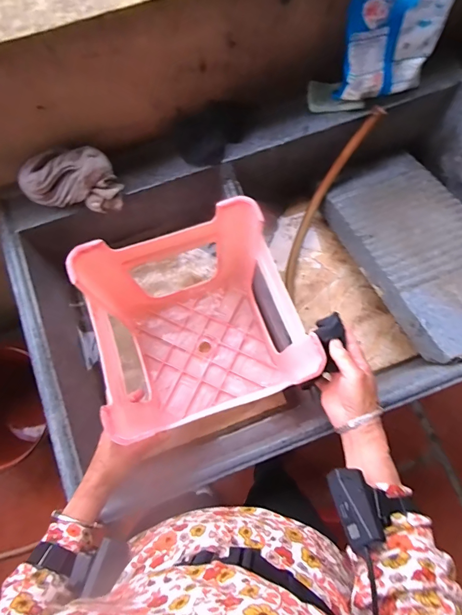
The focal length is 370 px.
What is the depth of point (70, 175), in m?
0.60
